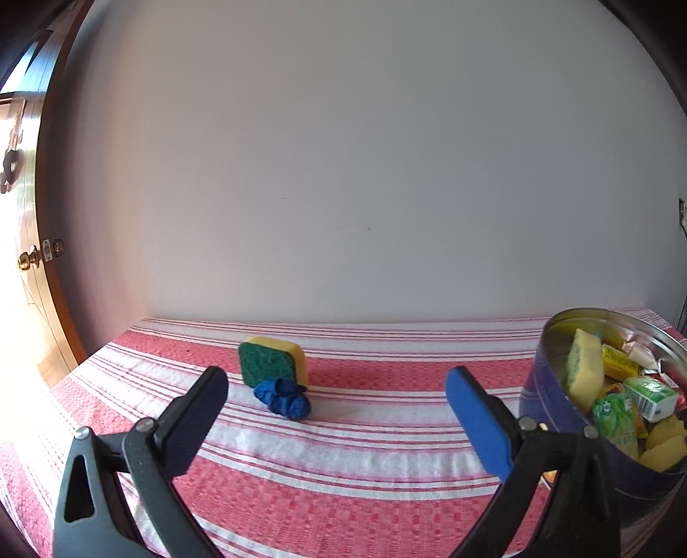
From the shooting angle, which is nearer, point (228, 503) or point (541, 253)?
point (228, 503)

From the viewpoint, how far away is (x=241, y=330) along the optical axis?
1.280ft

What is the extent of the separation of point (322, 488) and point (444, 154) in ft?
1.227

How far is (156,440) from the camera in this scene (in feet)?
0.179

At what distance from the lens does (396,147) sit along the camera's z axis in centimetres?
29.4

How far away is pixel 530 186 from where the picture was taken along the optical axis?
273mm

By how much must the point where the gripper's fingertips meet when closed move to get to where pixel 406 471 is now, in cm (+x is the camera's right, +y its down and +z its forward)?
(5.0, 9.5, 2.5)

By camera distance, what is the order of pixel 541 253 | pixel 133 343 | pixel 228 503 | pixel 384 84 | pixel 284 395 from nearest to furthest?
pixel 228 503, pixel 284 395, pixel 384 84, pixel 541 253, pixel 133 343

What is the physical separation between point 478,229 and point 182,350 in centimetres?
45.2

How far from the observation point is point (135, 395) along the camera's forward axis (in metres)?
0.232

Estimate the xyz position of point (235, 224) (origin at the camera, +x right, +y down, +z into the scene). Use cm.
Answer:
(-15.7, -10.4, 37.2)

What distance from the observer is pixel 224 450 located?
178mm

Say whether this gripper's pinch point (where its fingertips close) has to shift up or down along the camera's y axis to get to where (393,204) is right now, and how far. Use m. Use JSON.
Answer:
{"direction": "up", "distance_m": 0.150}

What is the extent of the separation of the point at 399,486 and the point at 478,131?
0.392 meters

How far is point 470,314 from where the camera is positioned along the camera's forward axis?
362 millimetres

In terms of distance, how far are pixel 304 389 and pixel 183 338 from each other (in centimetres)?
26.8

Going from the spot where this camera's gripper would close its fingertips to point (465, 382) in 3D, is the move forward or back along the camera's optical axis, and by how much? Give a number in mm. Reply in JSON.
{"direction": "back", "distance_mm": 43}

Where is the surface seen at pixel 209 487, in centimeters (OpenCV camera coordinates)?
(-9.7, 14.7, 14.0)

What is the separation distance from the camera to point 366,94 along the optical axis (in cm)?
27.0

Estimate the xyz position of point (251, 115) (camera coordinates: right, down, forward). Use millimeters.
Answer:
(-124, -257, 302)

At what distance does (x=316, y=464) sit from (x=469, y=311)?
1.002 ft

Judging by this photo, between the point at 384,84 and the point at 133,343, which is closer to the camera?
the point at 384,84

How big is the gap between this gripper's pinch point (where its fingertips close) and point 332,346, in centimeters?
20.6

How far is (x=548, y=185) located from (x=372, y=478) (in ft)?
1.364

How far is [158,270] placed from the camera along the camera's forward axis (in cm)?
42.7

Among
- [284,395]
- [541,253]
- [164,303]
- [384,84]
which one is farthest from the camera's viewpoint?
[164,303]
